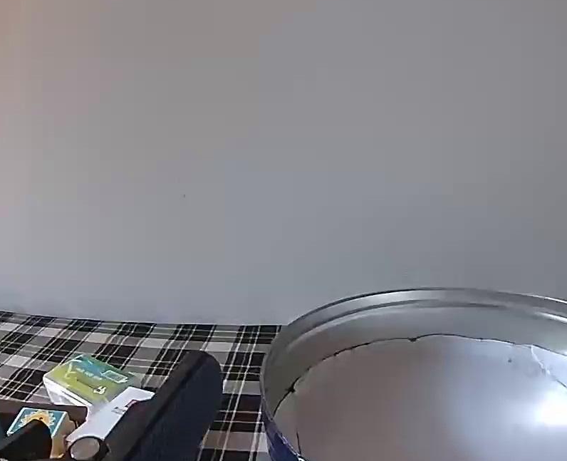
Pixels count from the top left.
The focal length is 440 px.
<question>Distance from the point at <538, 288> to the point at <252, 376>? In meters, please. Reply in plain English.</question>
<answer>The 3D distance between the point at <252, 376> and the point at <538, 288> comes to 0.337 m.</answer>
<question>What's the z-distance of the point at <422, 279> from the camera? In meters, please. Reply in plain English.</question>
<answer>The camera depth at the point at <422, 279> is 0.447 m.</answer>
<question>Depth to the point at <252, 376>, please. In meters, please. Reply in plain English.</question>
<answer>The estimated depth of the point at <252, 376> from the camera is 0.360 m.</answer>
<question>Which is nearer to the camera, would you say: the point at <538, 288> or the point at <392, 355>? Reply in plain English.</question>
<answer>Between the point at <538, 288> and the point at <392, 355>, the one more in the foreground is the point at <392, 355>.</answer>
